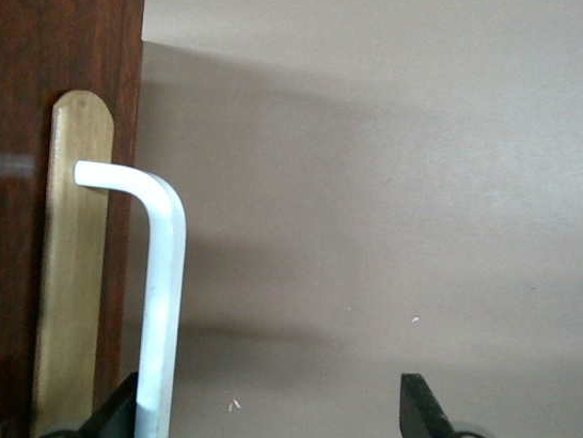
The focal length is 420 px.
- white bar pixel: 156,329
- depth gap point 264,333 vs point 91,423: 6 inches.
